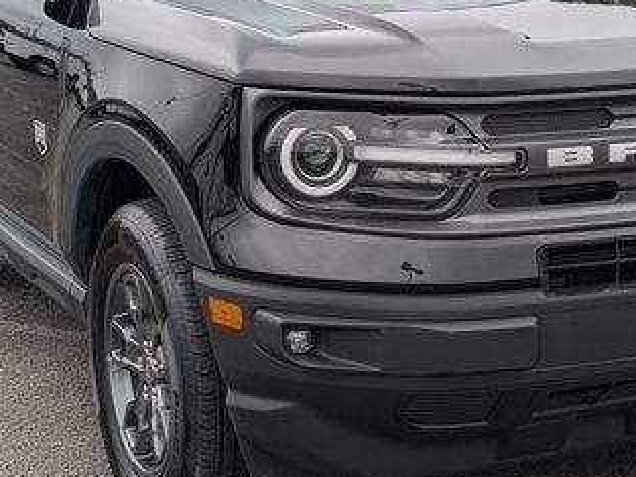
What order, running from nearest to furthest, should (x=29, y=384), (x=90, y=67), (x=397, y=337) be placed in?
(x=397, y=337) → (x=90, y=67) → (x=29, y=384)

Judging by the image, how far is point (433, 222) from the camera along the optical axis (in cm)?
301

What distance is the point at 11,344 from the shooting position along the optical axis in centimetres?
534

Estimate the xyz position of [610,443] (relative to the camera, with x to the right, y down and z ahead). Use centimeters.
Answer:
(64, 45, 327)

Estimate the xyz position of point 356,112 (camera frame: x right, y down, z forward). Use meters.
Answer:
(0.08, -0.25, 3.05)

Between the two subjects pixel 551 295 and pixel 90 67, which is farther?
pixel 90 67

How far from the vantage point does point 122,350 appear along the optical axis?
3819 millimetres

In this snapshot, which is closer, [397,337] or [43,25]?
[397,337]

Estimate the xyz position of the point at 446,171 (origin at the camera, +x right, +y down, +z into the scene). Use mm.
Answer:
(255, -134, 3006)

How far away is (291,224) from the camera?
304 cm

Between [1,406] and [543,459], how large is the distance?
6.74 feet

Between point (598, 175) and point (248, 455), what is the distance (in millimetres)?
973

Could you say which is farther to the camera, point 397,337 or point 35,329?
point 35,329

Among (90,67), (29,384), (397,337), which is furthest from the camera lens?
(29,384)

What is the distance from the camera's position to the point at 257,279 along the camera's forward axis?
10.1 feet

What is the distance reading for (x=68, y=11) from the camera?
4.05 m

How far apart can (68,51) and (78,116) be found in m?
0.23

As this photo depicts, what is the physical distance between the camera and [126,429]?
3.84 metres

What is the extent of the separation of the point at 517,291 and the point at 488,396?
0.23 m

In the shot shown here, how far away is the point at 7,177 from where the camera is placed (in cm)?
470

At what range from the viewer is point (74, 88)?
3.91m

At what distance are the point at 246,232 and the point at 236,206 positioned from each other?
2.5 inches

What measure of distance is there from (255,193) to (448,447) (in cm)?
67
